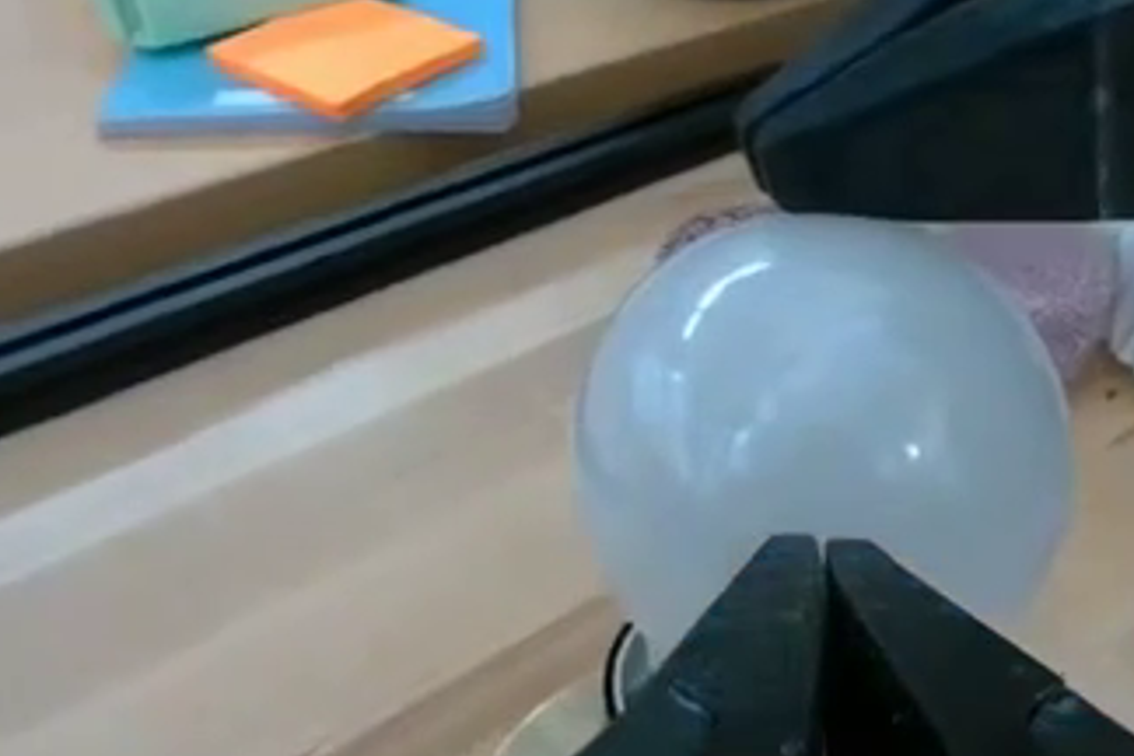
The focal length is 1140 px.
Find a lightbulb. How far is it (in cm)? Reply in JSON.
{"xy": [820, 397], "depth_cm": 12.1}
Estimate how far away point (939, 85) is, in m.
0.122
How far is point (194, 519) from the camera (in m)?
0.291
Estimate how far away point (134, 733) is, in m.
0.246
